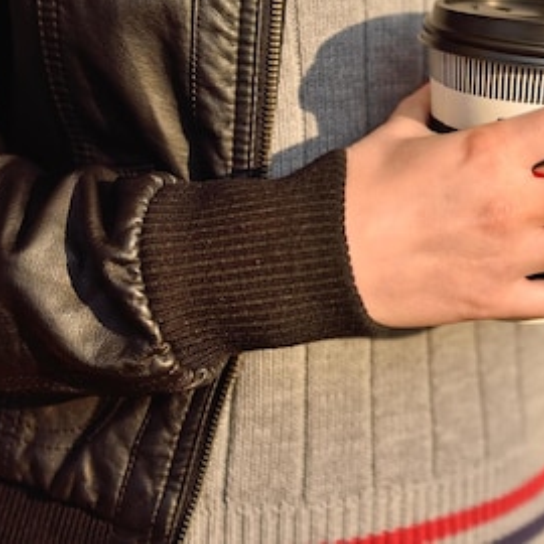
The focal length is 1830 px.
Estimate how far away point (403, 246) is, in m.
0.720
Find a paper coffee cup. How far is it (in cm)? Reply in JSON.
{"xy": [526, 55], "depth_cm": 74.1}
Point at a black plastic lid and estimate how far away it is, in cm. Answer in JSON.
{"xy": [538, 31], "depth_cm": 73.8}
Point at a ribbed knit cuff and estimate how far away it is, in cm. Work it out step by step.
Position in the image: (252, 264)
Endpoints: (146, 285), (345, 246)
Apparent span = √((345 − 146)² + (285 − 246)²) = 203 px
Actual span ≈ 8.0 cm
Distance = focal length × actual span / apparent span = 1830 × 8.0 / 203 = 72.1 cm
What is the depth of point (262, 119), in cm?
78.7
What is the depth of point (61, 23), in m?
0.752
